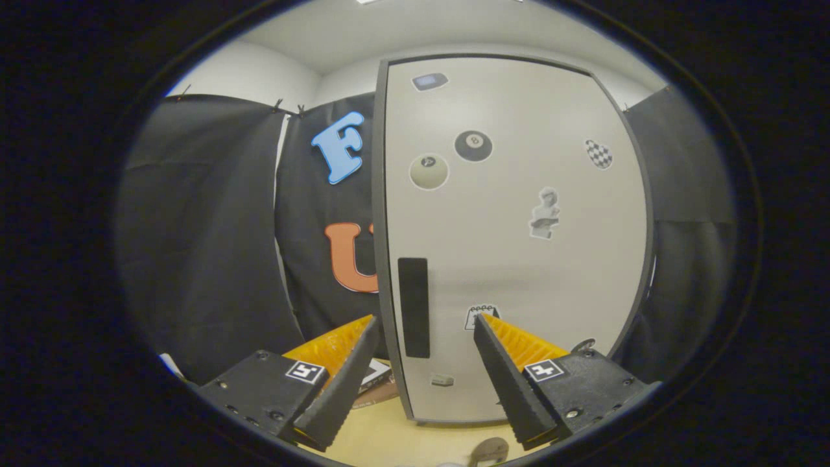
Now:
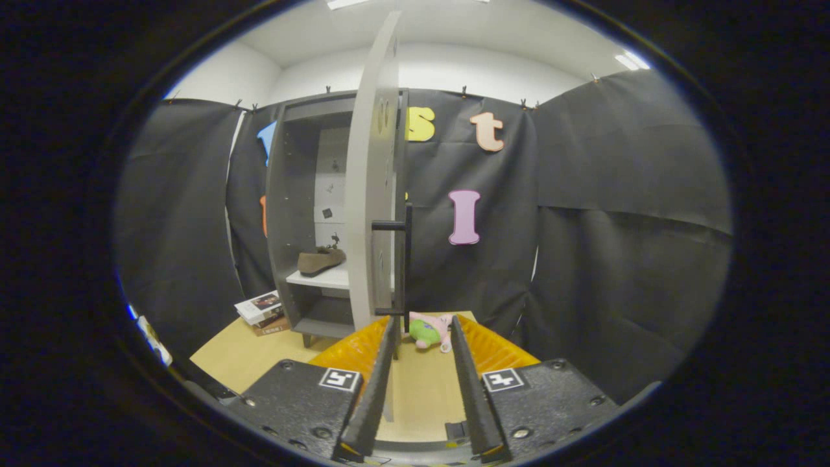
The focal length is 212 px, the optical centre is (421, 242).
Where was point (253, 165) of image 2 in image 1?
[310, 182]
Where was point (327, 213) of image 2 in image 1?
hidden
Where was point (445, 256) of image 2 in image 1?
hidden
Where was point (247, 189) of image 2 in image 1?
[304, 215]
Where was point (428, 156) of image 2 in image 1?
hidden
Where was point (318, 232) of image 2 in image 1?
hidden
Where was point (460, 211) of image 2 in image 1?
hidden
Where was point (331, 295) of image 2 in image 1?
hidden
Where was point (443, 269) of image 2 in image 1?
hidden
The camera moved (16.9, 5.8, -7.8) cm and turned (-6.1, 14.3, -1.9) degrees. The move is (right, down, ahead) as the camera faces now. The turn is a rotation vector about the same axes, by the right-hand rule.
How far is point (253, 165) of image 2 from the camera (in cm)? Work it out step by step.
Same point in image 1: (310, 182)
Lens distortion: too large to triangulate
Estimated depth ~ 77.5 cm
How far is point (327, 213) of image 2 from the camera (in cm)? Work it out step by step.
Same point in image 1: hidden, so can't triangulate
Estimated depth ~ 76.3 cm
